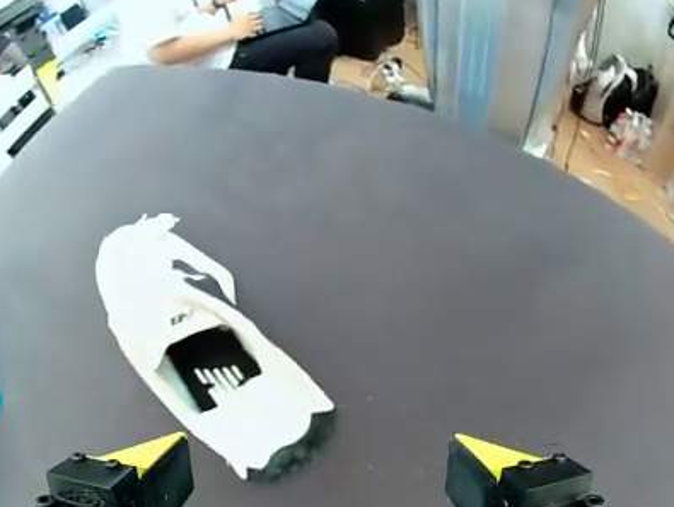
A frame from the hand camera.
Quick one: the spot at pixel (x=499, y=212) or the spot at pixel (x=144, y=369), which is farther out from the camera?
The spot at pixel (x=499, y=212)
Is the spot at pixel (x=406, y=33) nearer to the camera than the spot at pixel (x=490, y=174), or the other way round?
The spot at pixel (x=490, y=174)
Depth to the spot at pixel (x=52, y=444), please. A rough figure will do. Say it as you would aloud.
Twenty-five centimetres
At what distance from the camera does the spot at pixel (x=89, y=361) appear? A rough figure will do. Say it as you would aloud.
Thirty-one centimetres
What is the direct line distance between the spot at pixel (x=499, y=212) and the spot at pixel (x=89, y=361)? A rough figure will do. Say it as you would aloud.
Forty-six centimetres
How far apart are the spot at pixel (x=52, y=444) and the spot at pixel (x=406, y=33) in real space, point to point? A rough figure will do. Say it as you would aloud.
Two hundred seventy-seven centimetres
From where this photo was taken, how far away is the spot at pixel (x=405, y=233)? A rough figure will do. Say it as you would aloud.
Thirty-five centimetres
